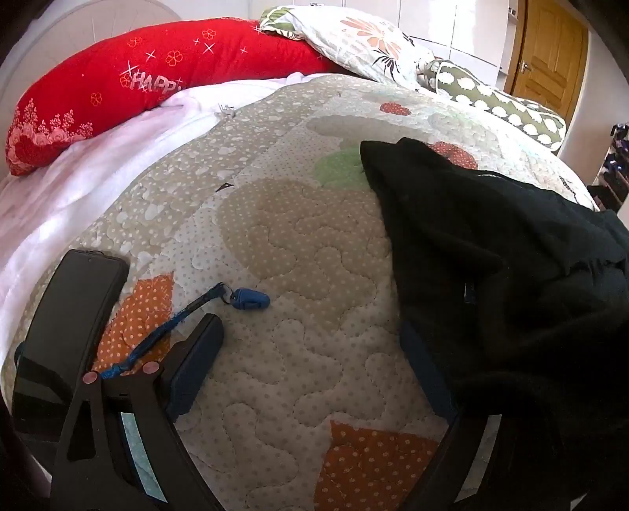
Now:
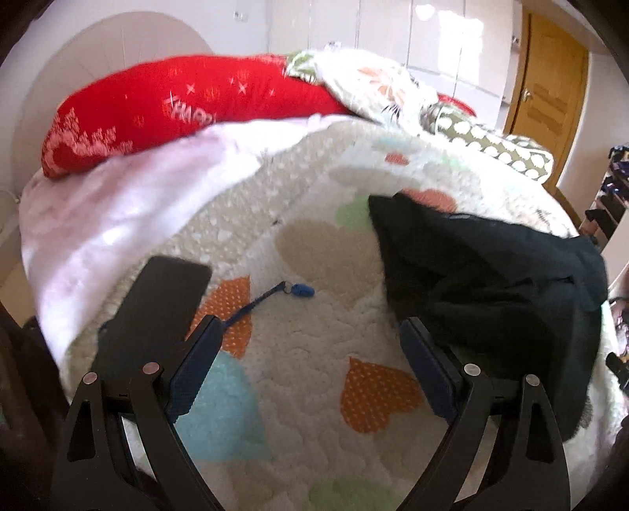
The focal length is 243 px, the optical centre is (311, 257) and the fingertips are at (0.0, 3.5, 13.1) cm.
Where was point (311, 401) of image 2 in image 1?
[262, 499]
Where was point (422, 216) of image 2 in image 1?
[441, 169]
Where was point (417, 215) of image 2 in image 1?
[434, 169]
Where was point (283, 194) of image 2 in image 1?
[242, 150]
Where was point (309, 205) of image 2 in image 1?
[276, 160]
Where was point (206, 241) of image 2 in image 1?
[131, 223]
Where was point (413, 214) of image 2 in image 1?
[427, 166]
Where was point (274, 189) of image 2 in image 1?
[231, 146]
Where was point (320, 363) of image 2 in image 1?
[277, 434]
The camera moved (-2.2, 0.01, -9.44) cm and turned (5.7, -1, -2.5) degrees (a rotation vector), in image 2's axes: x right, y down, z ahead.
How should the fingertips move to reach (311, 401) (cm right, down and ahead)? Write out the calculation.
In image 1: (262, 499)
Lens distortion: too large to triangulate
Estimated depth ≈ 14.4 cm
Right of the camera ≈ 0.0 cm
Down from the camera ≈ 9.8 cm
Offset = (right, down, depth) - fingertips = (0.0, 9.8, 14.4) - (0.0, 3.5, 13.1) = (0.0, 6.3, 1.3) cm
Between the fingers? no
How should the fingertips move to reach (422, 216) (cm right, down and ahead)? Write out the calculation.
In image 1: (441, 169)
Lens distortion: too large to triangulate
Estimated depth ≈ 25.5 cm
Right of the camera ≈ 12.7 cm
Down from the camera ≈ -4.7 cm
Offset = (right, down, depth) - fingertips = (12.7, -4.7, 25.5) - (0.0, 3.5, 13.1) = (12.7, -8.2, 12.4) cm
Between the fingers? no
